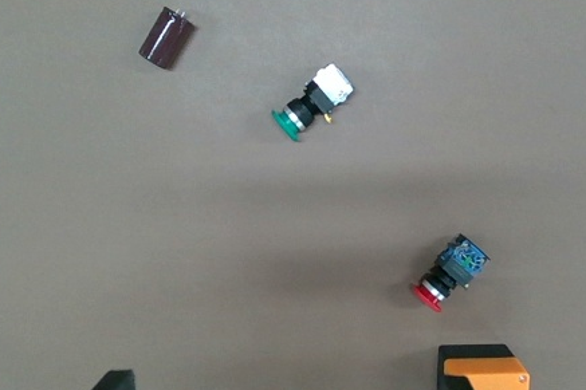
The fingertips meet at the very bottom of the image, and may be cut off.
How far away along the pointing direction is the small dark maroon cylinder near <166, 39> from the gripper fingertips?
34.1 centimetres

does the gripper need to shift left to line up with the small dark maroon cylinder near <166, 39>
yes

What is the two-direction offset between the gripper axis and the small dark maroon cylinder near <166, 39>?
left by 13.5 centimetres, up by 16.8 centimetres

